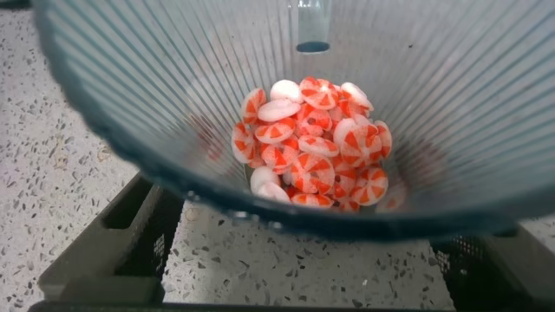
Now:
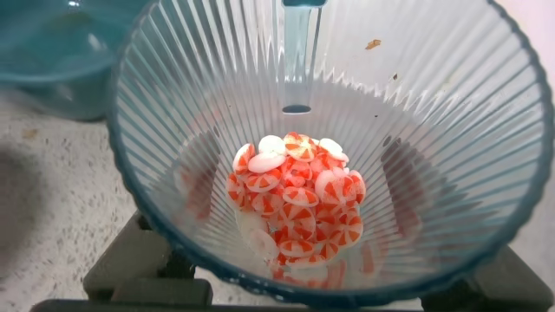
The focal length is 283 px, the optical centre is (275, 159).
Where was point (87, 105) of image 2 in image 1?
out of view
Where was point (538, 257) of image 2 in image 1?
out of view
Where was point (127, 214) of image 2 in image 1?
[76, 120]
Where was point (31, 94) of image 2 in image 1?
out of view
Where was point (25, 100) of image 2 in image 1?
out of view
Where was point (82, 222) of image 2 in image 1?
[22, 135]
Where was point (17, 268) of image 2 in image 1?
out of view
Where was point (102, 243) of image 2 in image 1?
[46, 159]
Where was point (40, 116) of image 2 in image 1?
out of view
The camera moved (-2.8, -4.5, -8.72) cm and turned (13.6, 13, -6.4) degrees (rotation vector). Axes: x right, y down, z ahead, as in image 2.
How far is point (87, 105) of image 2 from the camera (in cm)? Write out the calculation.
In image 1: out of view, so can't triangulate
Depth ≈ 22.3 cm
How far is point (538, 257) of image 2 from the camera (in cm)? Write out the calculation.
In image 1: out of view, so can't triangulate
Depth ≈ 26.6 cm
